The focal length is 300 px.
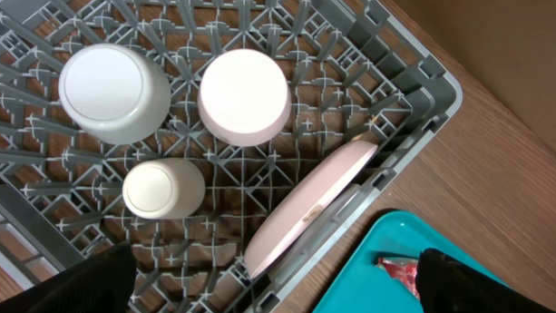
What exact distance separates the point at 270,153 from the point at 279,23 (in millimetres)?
196

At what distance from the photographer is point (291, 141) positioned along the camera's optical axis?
420 mm

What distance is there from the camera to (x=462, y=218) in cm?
44.8

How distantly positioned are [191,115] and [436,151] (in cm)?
37.0

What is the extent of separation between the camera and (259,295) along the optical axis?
1.212 feet

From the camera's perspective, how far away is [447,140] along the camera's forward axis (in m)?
0.46

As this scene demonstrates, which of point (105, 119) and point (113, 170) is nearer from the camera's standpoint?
point (105, 119)

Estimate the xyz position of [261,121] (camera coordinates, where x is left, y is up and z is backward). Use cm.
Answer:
(1.8, 4.0, -33.0)

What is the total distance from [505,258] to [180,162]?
1.637 ft

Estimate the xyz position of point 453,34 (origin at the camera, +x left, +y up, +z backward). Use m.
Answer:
(-0.263, 0.183, -0.436)

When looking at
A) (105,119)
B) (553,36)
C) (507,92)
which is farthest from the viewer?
(507,92)

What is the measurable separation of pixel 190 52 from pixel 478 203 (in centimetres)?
48.5

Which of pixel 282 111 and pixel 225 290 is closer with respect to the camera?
pixel 282 111

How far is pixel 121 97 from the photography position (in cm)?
31.4

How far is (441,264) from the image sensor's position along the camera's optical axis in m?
0.08

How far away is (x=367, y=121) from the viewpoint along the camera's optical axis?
0.43 m

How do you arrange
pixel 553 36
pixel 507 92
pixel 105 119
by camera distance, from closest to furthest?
pixel 105 119 < pixel 553 36 < pixel 507 92

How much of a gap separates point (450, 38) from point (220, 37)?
0.35 metres

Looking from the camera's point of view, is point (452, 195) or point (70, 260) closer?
point (70, 260)

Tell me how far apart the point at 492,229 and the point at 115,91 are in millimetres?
556

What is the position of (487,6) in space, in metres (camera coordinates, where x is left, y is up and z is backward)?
(-0.264, 0.189, -0.367)

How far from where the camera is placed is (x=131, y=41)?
412 mm

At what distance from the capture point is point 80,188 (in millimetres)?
376
